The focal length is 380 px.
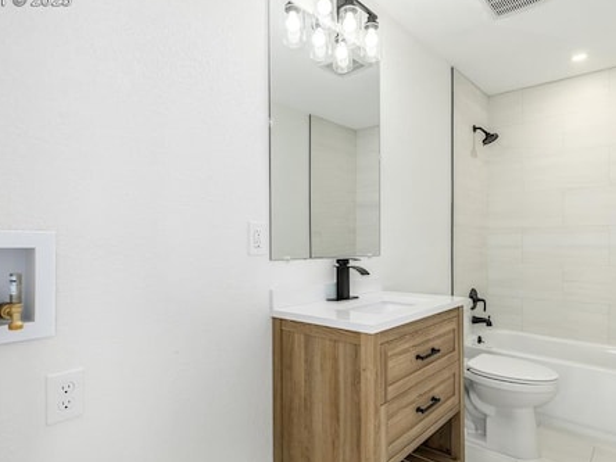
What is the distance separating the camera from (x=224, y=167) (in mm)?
1454

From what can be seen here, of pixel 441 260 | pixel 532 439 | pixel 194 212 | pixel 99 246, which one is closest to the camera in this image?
pixel 99 246

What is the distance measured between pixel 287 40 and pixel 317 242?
0.87 m

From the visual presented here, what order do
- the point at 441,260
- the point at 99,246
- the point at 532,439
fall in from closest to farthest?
the point at 99,246 → the point at 532,439 → the point at 441,260

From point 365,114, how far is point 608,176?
6.80ft

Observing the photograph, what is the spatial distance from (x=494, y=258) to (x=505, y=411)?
1.51 m

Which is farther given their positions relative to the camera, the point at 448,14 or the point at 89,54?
the point at 448,14

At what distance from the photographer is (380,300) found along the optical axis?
188 centimetres

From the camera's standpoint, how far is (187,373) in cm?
132

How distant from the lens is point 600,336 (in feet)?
8.77

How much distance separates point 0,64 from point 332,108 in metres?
1.23

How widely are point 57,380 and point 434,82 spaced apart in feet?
8.55

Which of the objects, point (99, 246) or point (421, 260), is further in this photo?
point (421, 260)

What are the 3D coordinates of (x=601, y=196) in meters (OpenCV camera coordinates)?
(2.23, -0.26, 2.72)

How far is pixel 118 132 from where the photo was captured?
1.20m

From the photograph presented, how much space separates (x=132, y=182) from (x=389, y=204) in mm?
1381

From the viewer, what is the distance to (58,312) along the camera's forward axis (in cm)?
107

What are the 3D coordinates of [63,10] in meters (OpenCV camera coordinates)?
(-0.63, -0.57, 1.12)

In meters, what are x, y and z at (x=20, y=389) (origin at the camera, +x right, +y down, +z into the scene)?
(-0.71, 0.40, 1.01)

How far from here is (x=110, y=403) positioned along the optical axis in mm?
1150

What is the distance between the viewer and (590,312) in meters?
2.73

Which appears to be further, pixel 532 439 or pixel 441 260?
pixel 441 260

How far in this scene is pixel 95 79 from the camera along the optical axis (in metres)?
1.16
